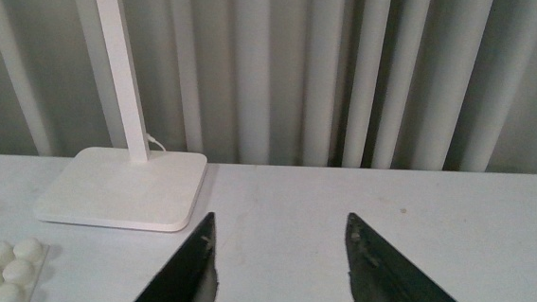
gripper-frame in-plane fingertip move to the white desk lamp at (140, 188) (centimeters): 15.0 left and 25.2 down
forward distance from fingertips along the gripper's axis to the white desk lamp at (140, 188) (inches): 13.3
